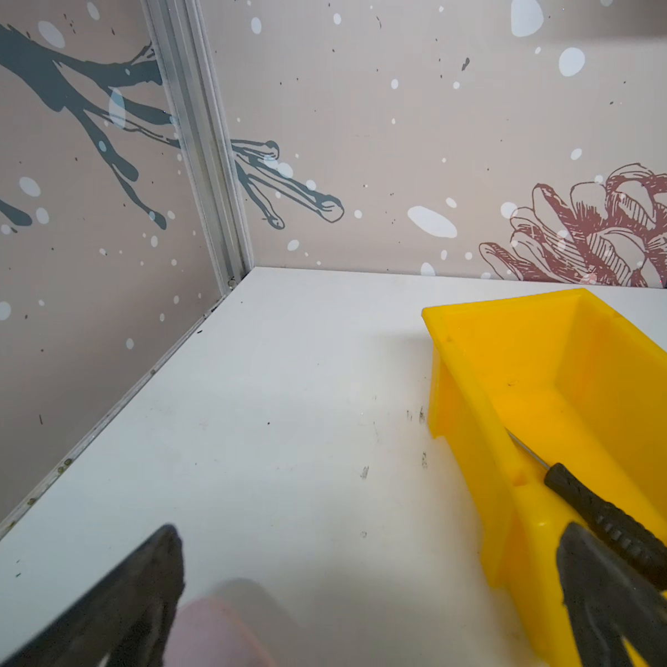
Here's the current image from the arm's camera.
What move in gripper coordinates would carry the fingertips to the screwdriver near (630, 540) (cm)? Right by 13.2 centimetres; down by 8.4 centimetres; forward by 5.8 centimetres
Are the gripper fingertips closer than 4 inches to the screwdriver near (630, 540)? No
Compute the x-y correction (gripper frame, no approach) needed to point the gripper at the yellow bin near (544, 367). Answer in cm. Right by 13.6 centimetres; down by 6.3 centimetres
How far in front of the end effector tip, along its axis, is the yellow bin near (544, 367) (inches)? Roughly 6.8 inches
